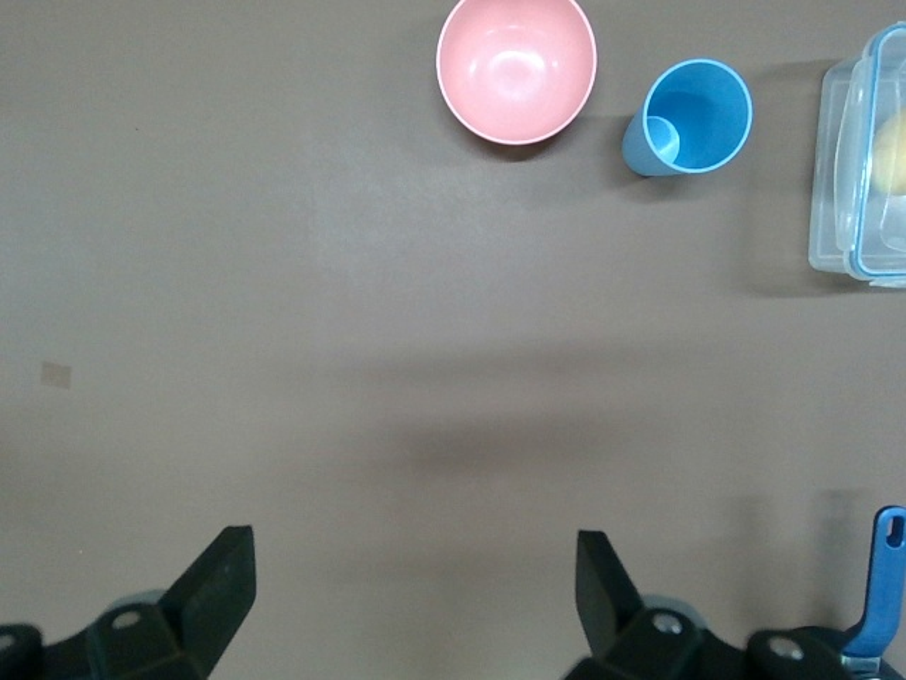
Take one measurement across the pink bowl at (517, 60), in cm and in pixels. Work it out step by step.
Real span: about 13.4 cm
Edge pixels: (438, 72), (595, 72)
Span in pixels = 595 - 438 = 157 px
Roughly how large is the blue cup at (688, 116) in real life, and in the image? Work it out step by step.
Real span: about 8.7 cm
Edge pixels: (634, 116), (752, 116)
Span in pixels = 752 - 634 = 118 px
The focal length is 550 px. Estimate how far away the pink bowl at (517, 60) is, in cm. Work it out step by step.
Depth = focal length * real span / span in pixels = 550 * 13.4 / 157 = 46.9 cm
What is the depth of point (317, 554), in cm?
58.1
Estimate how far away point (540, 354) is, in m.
0.548
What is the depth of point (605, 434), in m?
0.558
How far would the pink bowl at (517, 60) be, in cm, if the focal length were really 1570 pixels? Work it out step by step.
Depth = focal length * real span / span in pixels = 1570 * 13.4 / 157 = 134.0 cm
